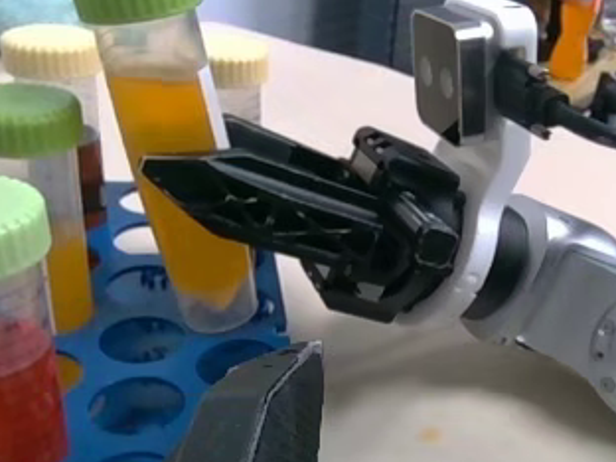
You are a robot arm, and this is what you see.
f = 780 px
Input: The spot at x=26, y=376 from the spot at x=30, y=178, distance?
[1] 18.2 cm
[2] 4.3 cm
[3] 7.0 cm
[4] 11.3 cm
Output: 3
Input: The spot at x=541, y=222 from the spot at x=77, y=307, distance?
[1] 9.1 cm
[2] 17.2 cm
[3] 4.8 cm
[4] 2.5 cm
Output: 2
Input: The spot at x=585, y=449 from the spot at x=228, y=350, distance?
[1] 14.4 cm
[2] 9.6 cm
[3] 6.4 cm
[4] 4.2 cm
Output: 1
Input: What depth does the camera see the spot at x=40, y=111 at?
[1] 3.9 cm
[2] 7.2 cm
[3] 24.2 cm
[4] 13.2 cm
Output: 3
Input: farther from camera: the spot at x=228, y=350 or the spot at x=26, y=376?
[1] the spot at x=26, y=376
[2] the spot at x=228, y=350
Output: 2
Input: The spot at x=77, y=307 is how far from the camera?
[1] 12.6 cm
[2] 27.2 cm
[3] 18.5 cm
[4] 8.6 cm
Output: 2
